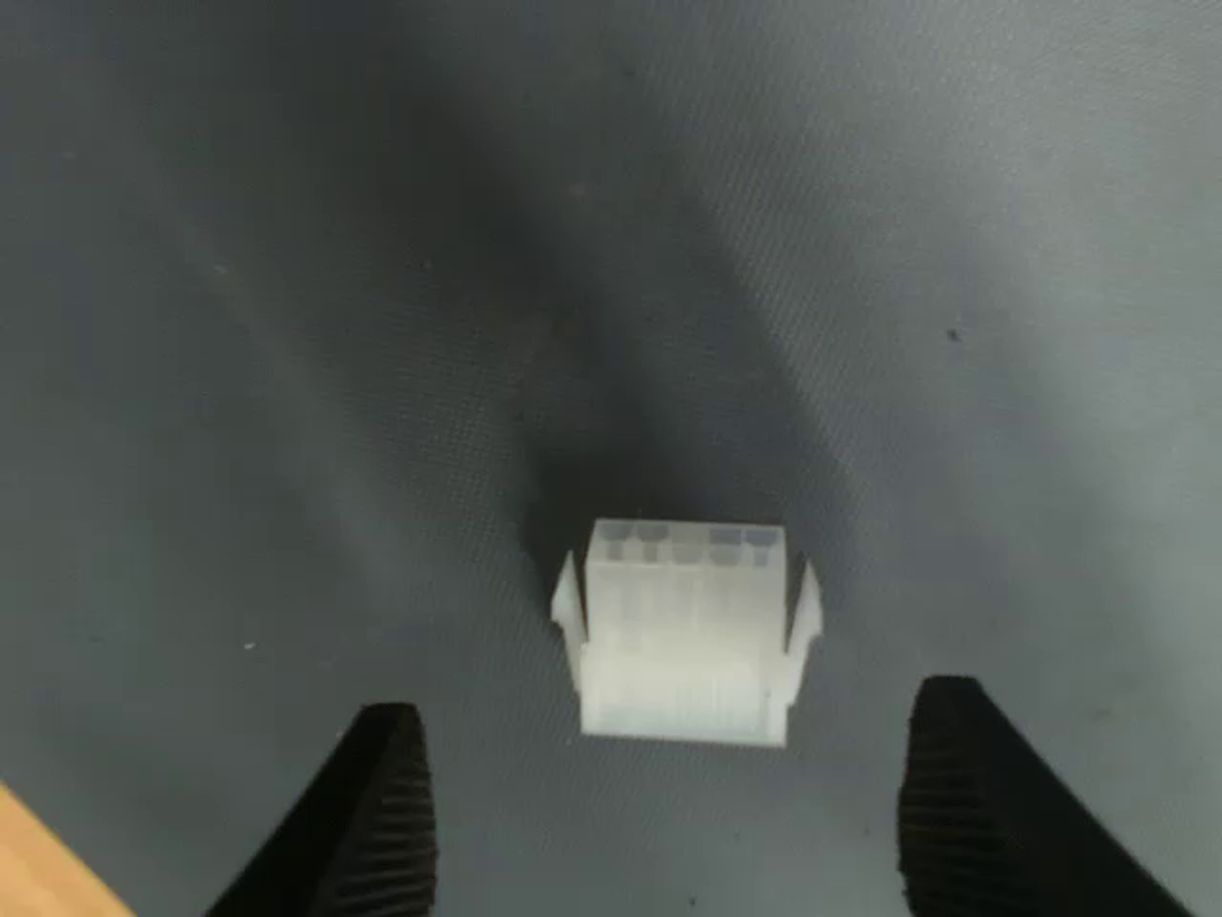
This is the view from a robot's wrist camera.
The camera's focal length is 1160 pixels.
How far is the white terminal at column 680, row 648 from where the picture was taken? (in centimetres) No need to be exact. about 13 centimetres
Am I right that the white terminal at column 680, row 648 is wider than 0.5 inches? yes
